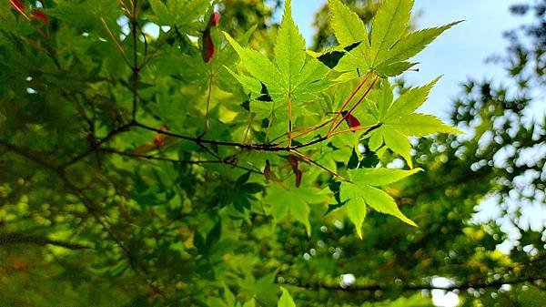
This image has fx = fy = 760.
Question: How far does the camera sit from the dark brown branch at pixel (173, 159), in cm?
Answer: 48.9

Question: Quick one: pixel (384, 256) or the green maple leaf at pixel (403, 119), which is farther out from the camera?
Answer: pixel (384, 256)

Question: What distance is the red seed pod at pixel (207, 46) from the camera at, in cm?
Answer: 41.4

